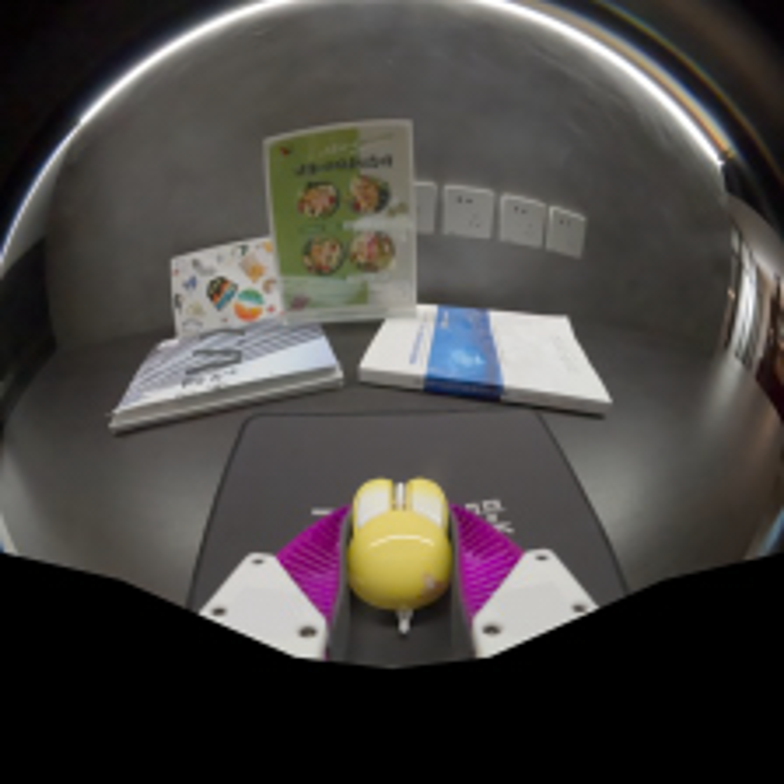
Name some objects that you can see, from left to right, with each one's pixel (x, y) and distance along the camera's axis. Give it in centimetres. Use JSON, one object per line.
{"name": "gray striped book", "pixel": [201, 372], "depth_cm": 33.3}
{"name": "white patterned card", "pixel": [229, 285], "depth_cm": 44.4}
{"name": "green menu sign", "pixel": [341, 197], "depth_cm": 35.9}
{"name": "white wall socket", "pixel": [425, 194], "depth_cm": 41.9}
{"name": "white and blue book", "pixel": [460, 351], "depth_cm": 36.2}
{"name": "white wall socket", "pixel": [467, 211], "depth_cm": 43.7}
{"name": "black mouse pad", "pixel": [505, 467], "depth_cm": 23.9}
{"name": "white wall socket", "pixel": [523, 218], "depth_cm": 44.2}
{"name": "white wall socket", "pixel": [565, 232], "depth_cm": 45.2}

